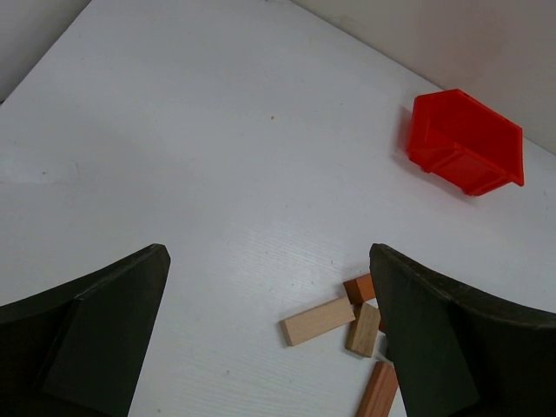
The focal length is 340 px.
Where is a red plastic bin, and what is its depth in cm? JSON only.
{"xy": [466, 151], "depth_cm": 49.3}
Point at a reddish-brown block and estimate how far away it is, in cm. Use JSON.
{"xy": [360, 288], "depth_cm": 41.0}
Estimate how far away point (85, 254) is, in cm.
34.2
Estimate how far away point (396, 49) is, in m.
0.61
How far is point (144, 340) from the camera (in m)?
0.13
